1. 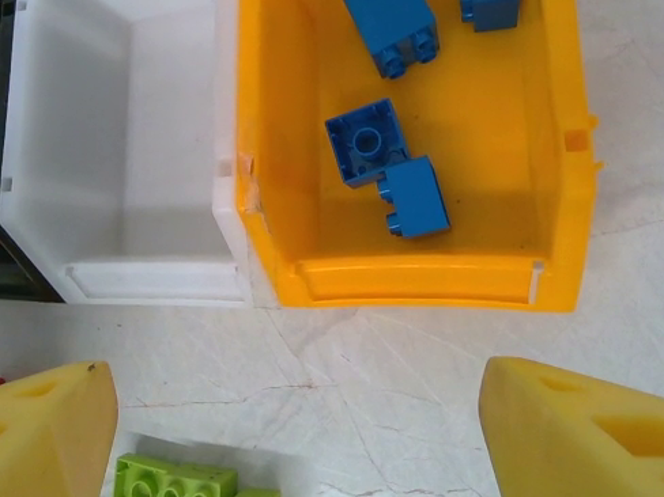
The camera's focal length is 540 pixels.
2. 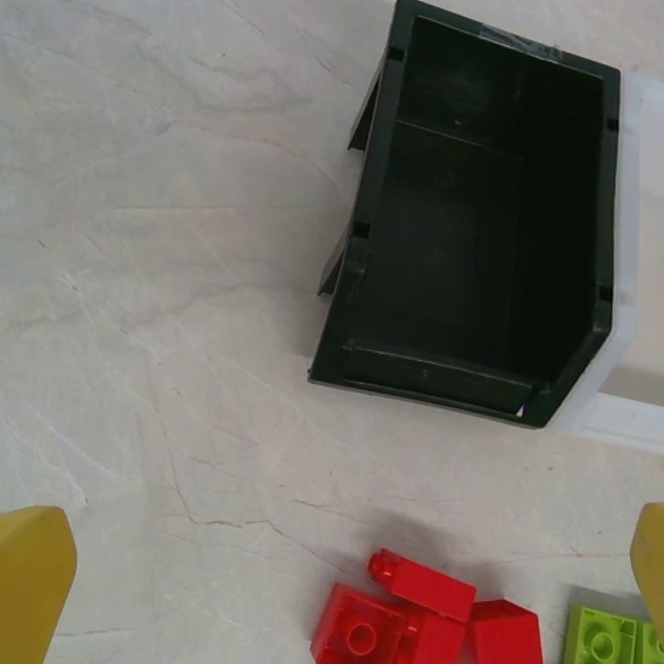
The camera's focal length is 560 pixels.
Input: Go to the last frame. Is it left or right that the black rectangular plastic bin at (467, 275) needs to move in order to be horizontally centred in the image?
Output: left
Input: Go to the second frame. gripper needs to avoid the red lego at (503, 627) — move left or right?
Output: left
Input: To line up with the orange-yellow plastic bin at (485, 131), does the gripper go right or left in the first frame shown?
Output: right
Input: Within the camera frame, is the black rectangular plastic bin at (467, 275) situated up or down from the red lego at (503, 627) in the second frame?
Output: up
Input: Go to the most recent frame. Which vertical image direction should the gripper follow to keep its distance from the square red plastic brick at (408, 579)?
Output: up
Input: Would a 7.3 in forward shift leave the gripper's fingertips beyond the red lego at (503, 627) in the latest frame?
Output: yes
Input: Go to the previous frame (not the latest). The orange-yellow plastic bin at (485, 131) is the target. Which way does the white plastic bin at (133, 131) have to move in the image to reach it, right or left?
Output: right
